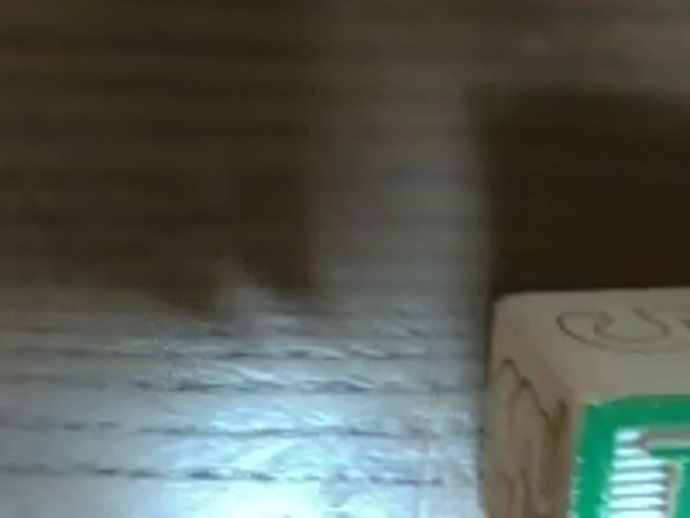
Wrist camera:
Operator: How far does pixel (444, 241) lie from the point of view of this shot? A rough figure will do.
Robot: 12 centimetres.
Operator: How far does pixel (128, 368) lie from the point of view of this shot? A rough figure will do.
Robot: 12 centimetres.
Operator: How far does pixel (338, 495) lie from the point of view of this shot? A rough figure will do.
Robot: 13 centimetres.
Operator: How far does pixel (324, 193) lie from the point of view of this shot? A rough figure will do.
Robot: 12 centimetres.
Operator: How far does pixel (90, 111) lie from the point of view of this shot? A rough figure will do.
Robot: 11 centimetres.
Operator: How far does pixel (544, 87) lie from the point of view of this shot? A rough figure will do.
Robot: 12 centimetres.
